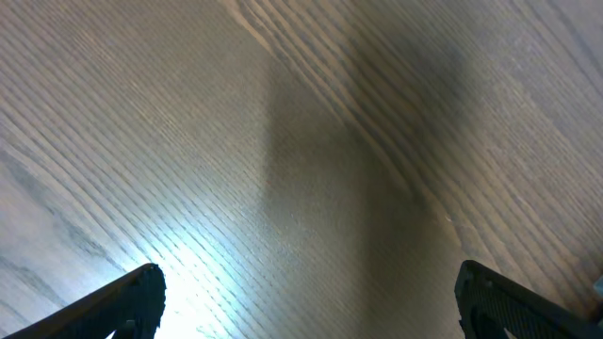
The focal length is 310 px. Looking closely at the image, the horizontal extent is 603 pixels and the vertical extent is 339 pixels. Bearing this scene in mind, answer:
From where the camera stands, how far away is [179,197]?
22.5cm

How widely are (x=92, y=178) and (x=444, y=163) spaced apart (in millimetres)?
272

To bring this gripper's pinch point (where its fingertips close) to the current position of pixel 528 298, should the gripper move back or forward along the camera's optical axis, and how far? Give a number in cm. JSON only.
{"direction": "back", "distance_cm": 2.8}

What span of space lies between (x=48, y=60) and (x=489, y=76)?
1.148 ft

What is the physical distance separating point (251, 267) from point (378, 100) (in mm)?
166

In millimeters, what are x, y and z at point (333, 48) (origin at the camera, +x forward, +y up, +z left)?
(248, 99, -24)

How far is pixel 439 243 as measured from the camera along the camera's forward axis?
251 mm

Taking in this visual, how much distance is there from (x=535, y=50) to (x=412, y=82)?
12.6 centimetres

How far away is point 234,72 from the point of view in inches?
9.29

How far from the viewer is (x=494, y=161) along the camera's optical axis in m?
0.262

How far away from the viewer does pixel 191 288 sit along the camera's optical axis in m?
0.223

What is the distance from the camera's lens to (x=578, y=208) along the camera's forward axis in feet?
0.888

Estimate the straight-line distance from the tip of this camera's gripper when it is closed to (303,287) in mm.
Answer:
149

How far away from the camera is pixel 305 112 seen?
24.2cm

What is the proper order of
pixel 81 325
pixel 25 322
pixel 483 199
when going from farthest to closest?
1. pixel 483 199
2. pixel 25 322
3. pixel 81 325

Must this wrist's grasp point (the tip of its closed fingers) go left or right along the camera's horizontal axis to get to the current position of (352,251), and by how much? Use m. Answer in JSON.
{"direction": "right", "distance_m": 0.040}

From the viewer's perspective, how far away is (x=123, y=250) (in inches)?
8.58

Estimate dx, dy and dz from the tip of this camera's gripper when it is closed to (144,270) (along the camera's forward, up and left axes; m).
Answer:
(-0.007, 0.005, 0.045)

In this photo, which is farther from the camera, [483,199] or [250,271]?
[483,199]

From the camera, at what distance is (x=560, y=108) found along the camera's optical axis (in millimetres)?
274

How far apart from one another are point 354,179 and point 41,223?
0.749 ft

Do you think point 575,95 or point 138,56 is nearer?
point 138,56

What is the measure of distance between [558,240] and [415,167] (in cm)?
14.7

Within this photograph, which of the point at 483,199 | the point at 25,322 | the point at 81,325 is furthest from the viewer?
the point at 483,199

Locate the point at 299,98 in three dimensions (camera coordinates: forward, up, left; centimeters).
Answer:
(24.2, 5.7, 0.3)

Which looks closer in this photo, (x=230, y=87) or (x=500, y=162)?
(x=230, y=87)

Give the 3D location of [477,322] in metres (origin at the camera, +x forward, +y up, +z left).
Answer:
(0.085, -0.043, -0.049)
